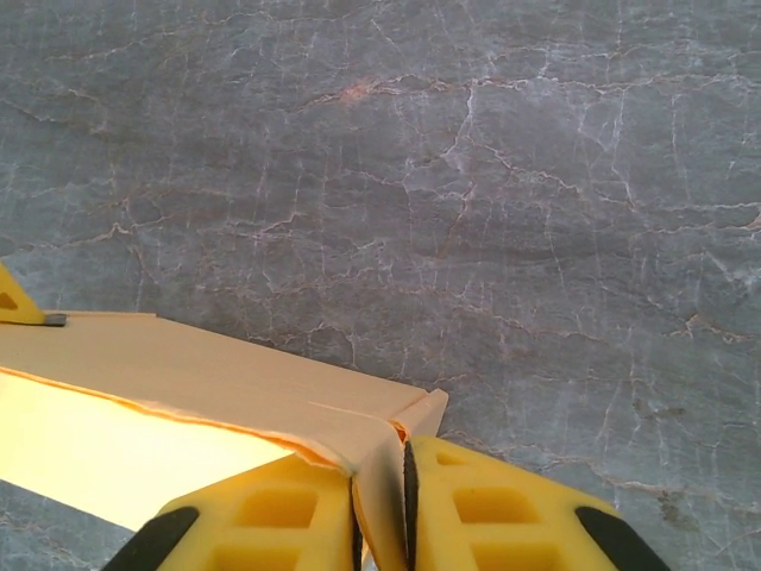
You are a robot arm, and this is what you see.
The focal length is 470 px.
Q: Estimate the gripper-frame move that brings the fingertips to the cardboard at pixel x=131, y=411. [inches] Positive means right and down and forward.
A: -2.2, -0.1, +0.4
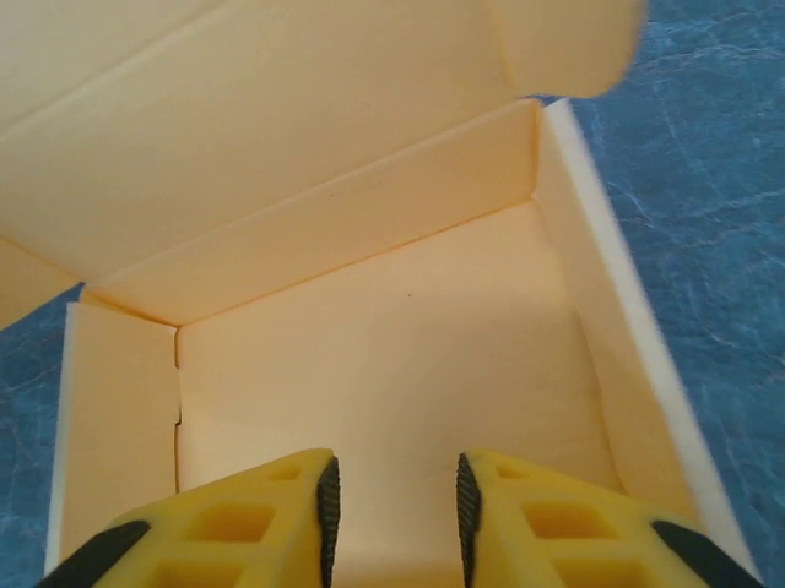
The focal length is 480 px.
Q: Estimate the gripper-frame move that brings the fingertips to the box at pixel x=345, y=245. [inches] Positive means right and down and forward.
A: -0.7, -0.6, +3.4
